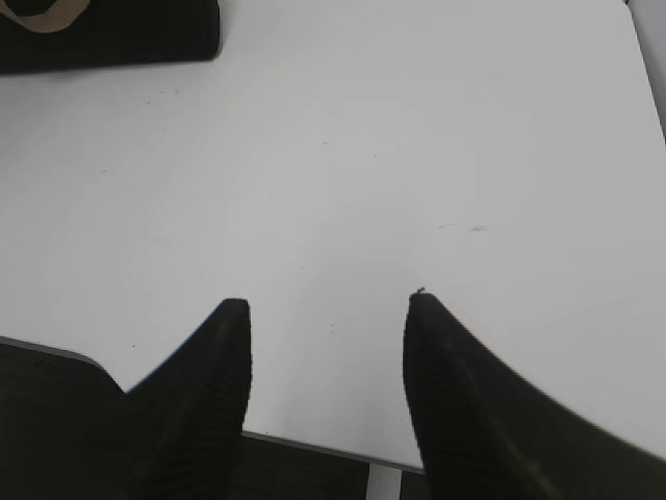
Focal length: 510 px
**Question:** What's the left-right, up-down, front-back correction to get the jaws on the bag at (116,35)?
**Answer:** left 17.3 cm, up 4.3 cm, forward 36.6 cm

